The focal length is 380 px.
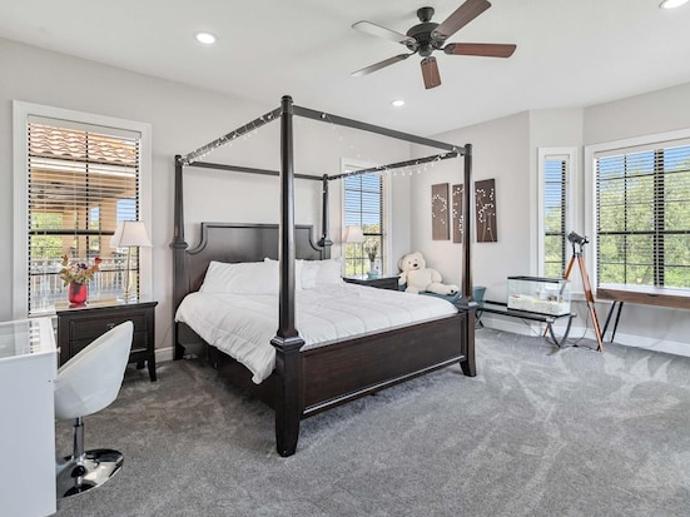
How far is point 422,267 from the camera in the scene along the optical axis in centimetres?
621

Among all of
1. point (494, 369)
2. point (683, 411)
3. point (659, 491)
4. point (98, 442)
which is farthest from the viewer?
point (494, 369)

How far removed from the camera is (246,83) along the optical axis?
4014 mm

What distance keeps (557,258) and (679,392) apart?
215 centimetres

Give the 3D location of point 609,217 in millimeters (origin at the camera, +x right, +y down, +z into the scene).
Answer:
(3257, -513, 4838)

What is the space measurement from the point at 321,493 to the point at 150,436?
1258 mm

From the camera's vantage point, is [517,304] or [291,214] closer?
[291,214]

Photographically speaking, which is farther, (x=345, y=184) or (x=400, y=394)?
(x=345, y=184)

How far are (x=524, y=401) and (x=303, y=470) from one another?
189cm

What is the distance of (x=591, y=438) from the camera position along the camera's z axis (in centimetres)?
252

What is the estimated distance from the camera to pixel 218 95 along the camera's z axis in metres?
4.30

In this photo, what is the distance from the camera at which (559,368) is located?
3.85 metres

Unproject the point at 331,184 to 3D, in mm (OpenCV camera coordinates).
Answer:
(-199, -1038, 5374)

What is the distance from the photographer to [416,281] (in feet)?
19.6

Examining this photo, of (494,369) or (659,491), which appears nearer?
(659,491)

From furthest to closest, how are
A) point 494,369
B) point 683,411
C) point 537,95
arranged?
1. point 537,95
2. point 494,369
3. point 683,411

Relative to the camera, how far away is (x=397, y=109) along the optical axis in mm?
4966

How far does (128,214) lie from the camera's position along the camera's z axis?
3.76 meters

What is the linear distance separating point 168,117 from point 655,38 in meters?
4.47

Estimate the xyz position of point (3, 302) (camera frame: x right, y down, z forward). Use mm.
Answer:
(-2856, 365, 3129)

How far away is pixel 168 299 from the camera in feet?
13.2

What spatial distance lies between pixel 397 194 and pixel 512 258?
2.06 m

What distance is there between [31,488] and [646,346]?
5.65m
